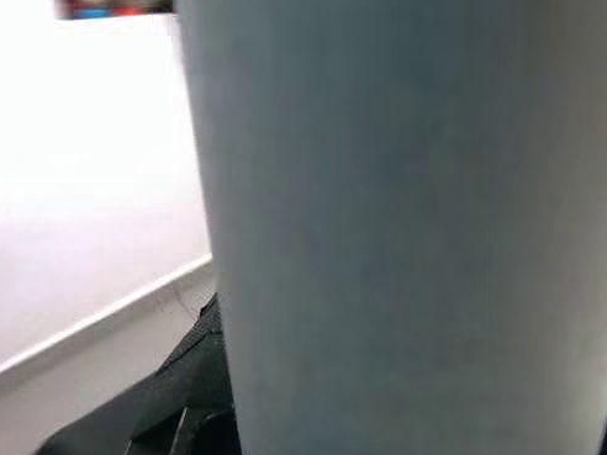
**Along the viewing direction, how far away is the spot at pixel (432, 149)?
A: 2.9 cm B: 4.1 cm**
B

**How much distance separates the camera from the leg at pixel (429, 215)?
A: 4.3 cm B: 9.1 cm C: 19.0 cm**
A

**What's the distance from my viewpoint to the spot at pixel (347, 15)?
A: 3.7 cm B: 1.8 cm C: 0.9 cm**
A

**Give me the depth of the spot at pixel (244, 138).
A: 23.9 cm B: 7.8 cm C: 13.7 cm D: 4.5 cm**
D

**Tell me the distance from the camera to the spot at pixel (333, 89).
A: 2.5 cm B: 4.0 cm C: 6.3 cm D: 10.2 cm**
B

